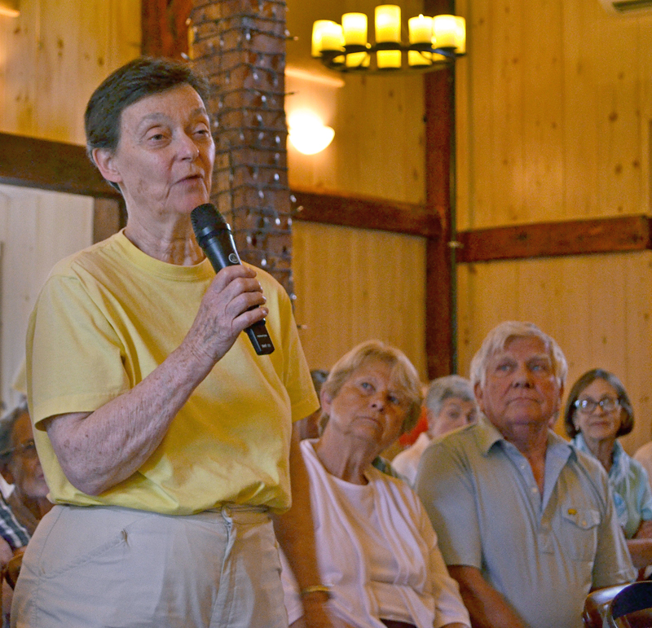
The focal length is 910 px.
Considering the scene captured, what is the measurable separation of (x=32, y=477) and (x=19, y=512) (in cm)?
16

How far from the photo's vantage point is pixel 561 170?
22.7 feet

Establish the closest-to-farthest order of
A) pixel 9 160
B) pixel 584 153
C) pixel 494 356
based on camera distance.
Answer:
pixel 494 356 → pixel 9 160 → pixel 584 153

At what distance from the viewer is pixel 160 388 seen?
1.14 metres

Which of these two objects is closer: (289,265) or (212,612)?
(212,612)

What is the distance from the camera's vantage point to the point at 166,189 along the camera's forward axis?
1.33 meters

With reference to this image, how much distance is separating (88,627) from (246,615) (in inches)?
8.6

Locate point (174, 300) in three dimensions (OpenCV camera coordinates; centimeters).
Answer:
(-22, -2, 134)

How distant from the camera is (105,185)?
499 centimetres

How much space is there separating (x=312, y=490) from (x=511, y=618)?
0.61 meters

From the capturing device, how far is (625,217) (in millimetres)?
6555

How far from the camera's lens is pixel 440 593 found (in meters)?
2.30

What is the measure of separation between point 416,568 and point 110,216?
11.2 ft

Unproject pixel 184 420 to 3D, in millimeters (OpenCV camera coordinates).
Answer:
(-197, 149, 1262)

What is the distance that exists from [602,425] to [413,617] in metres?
2.03

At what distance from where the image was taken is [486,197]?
23.9ft

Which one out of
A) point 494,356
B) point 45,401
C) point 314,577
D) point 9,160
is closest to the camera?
point 45,401

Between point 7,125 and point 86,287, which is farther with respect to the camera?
point 7,125

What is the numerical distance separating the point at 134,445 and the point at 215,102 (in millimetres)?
2074

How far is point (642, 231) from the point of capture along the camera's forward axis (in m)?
6.47

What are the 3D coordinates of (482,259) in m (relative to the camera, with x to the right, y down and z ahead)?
(1.25, -0.44, 7.23)

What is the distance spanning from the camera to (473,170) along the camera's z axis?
24.2ft
